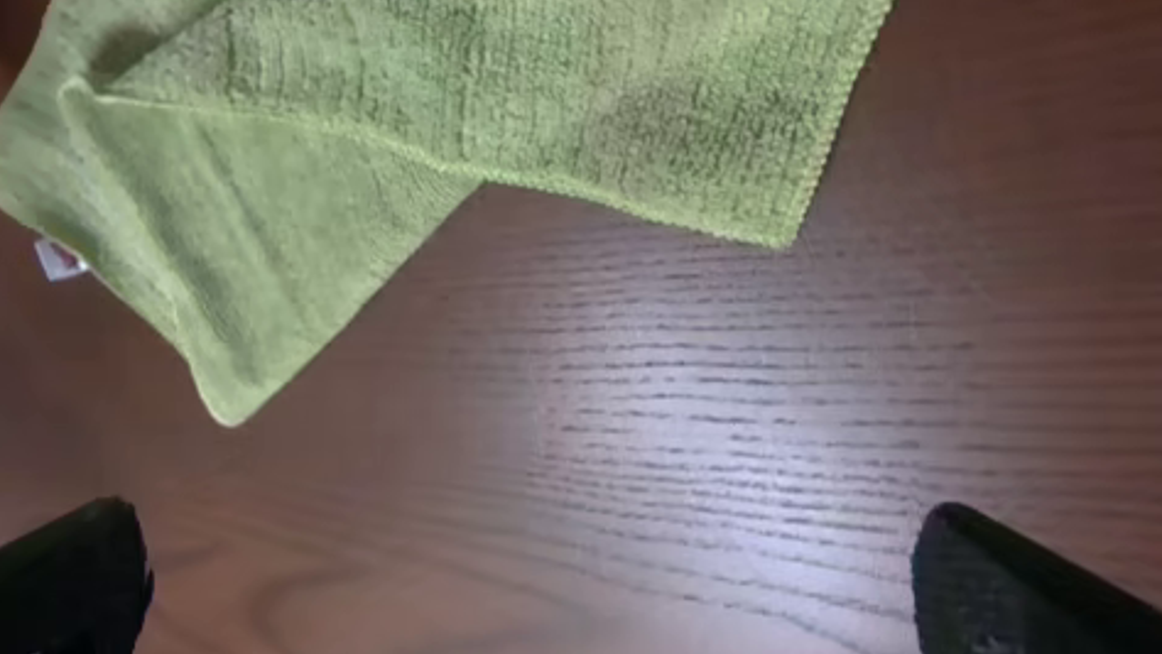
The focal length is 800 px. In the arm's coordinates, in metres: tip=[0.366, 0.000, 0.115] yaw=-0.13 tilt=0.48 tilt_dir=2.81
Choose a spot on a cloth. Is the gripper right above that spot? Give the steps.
Cloth: pixel (376, 20)
Going straight down, the gripper lands at: (752, 265)
Gap right in the picture ≈ -0.101 m
Gap up in the picture ≈ 0.058 m
Picture right, in the arm's axes = (cos(yaw), sin(yaw)) = (cos(-0.13), sin(-0.13)) = (0.992, -0.130)
Picture up, in the arm's axes = (-sin(yaw), cos(yaw)) = (0.130, 0.992)
Move = gap right × picture right + gap up × picture up = -0.101 × (0.992, -0.130) + 0.058 × (0.130, 0.992) = (-0.093, 0.071) m
New position = tip + move = (0.366, 0.000) + (-0.093, 0.071) = (0.273, 0.071) m
Length of the move = √((-0.093)² + 0.071²) = 0.117 m
Lined up (within 0.02 m)? 0.117 ≥ 0.02, so no
